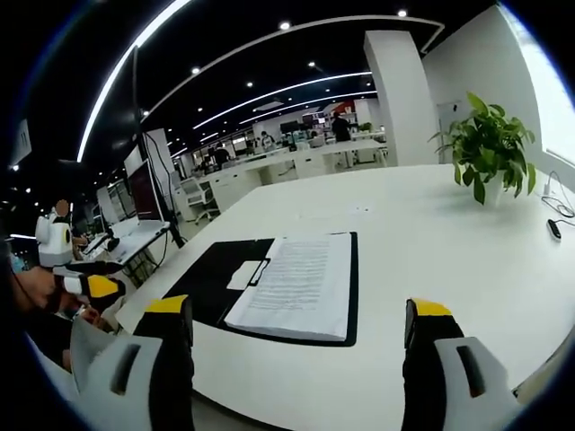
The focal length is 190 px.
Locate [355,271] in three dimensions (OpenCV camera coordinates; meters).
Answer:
(0.121, 0.103, 0.359)

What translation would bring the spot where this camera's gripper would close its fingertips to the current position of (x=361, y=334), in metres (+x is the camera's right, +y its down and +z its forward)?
(0.095, 0.108, 0.107)

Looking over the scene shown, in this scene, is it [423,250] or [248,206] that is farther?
[248,206]

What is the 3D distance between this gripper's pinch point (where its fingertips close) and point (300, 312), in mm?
185

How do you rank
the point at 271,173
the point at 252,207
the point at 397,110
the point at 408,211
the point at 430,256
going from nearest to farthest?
the point at 430,256 < the point at 408,211 < the point at 252,207 < the point at 397,110 < the point at 271,173

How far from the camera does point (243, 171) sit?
2.670 meters

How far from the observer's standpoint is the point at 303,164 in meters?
2.474

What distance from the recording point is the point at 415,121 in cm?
203.6

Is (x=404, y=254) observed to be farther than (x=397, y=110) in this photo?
No

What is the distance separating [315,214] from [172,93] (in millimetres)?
3884

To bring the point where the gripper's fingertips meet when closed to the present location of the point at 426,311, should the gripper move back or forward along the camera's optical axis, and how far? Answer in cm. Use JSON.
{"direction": "back", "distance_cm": 5.0}

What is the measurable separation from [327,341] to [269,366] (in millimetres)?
94

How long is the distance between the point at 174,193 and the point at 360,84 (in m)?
6.373

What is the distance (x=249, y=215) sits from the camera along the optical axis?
2.681 ft

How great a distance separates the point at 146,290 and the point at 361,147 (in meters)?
2.600

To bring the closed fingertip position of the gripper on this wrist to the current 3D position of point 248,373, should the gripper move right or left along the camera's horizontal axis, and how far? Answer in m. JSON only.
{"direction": "left", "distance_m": 0.073}

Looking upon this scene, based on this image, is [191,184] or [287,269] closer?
[287,269]

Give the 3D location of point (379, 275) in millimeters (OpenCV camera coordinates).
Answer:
(164, 107, 332)

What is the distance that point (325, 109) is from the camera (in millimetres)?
5443

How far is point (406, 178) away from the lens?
0.794 m

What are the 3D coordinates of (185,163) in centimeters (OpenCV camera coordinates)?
(-354.0, -182.0, 520.2)

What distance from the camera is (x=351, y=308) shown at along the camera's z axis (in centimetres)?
28.0

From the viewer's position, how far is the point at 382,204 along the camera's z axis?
606 millimetres

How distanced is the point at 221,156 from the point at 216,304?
528.7 cm

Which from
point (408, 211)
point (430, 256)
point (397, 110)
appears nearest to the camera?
point (430, 256)

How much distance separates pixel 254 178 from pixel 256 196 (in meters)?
1.966

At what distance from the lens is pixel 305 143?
3427mm
